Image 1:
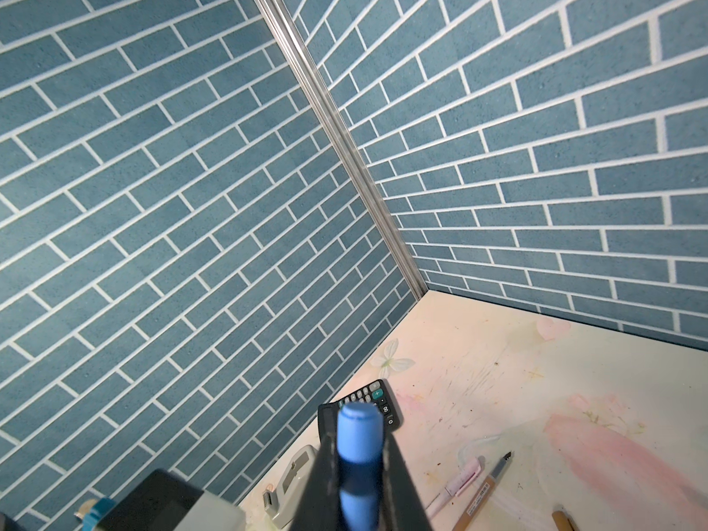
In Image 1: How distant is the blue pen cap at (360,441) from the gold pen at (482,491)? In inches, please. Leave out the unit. 16.1
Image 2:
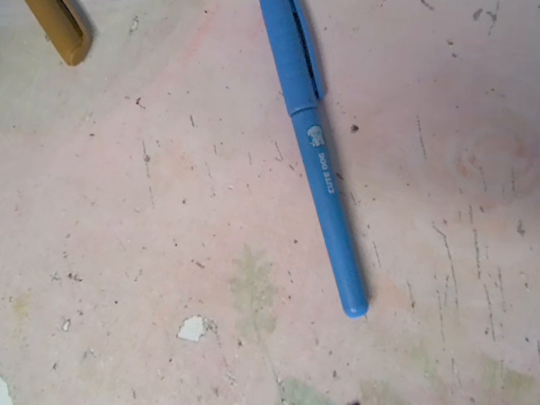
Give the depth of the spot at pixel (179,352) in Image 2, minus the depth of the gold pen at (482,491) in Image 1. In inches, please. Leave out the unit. -5.3
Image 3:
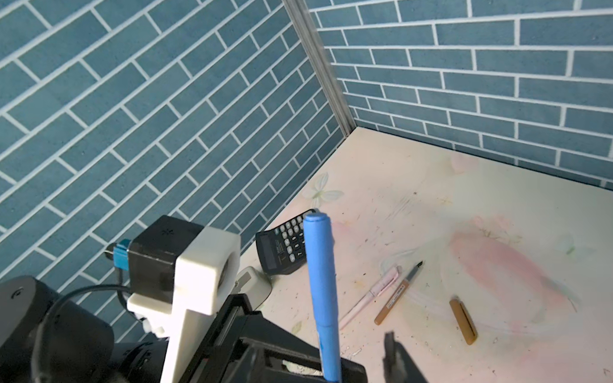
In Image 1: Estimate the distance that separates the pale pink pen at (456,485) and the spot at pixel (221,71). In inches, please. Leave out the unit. 29.0
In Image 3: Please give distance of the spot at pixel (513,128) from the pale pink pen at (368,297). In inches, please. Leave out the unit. 14.4
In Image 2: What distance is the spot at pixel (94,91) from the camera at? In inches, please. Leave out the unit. 10.1
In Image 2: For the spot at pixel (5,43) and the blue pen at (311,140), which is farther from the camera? spot at pixel (5,43)
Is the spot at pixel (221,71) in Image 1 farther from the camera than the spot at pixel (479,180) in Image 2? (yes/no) yes
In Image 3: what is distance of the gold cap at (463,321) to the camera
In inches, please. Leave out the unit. 16.2
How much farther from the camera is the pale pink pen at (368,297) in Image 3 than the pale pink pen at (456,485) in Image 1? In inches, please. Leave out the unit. 4.3
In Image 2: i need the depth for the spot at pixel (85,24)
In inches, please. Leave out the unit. 10.3
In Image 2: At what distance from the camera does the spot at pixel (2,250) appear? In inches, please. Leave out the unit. 10.3
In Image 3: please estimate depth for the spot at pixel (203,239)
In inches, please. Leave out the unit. 6.0
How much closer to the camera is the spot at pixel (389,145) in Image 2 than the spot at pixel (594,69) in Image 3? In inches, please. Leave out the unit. 5.0
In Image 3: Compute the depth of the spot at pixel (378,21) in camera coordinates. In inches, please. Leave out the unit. 21.5
